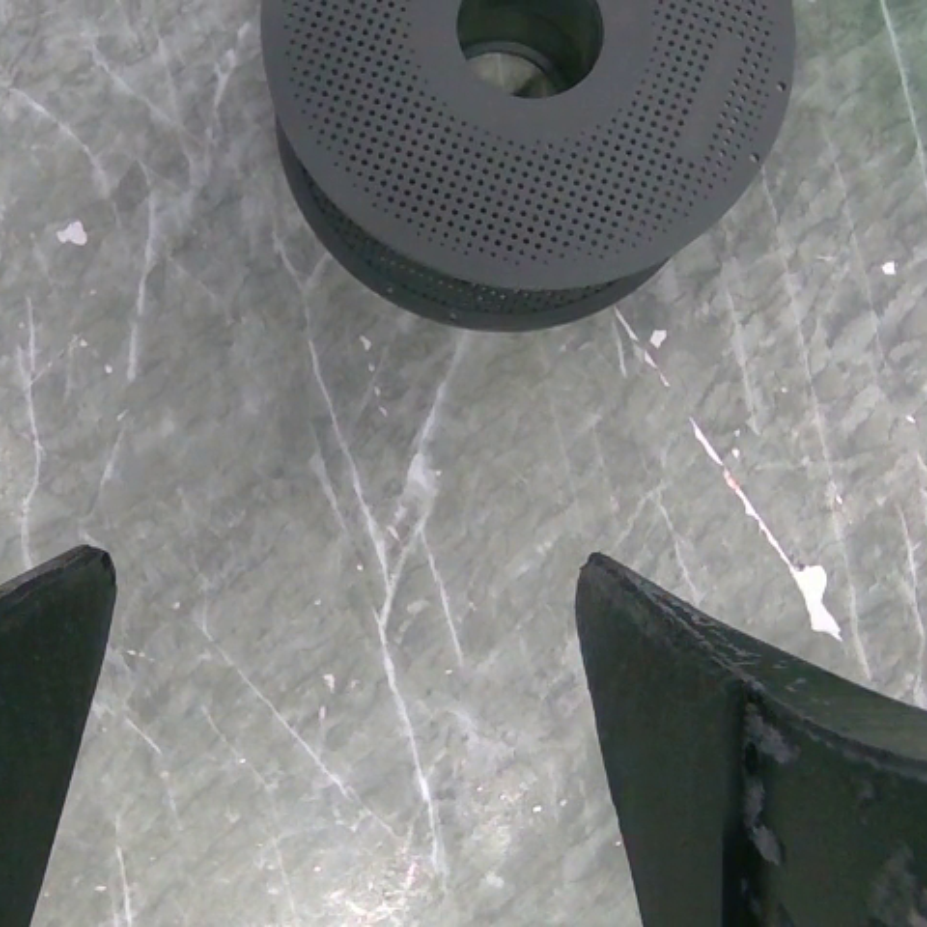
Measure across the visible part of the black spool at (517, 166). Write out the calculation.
Physical size ≈ 19.2 cm
Opposite edges: (284, 166), (759, 166)
Size in pixels = 759 - 284 = 475 px
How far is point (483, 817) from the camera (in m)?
0.349
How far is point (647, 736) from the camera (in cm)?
10.9
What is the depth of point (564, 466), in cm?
36.2
